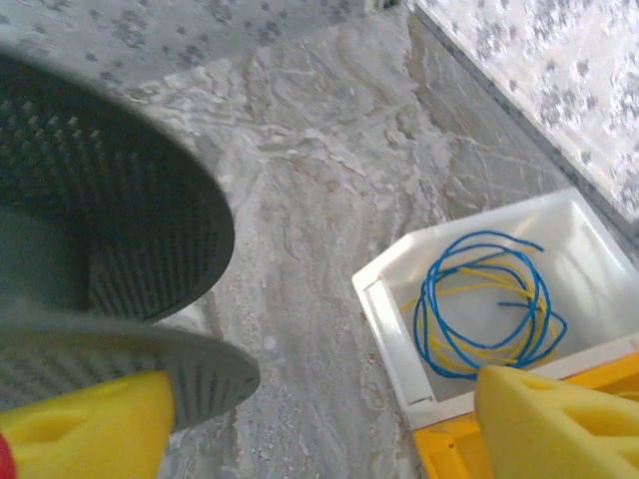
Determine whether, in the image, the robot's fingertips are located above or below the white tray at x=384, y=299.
Below.

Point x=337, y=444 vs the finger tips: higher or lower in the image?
Lower.

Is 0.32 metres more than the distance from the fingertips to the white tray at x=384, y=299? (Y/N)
Y.

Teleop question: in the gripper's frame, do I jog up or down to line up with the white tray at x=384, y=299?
Down.

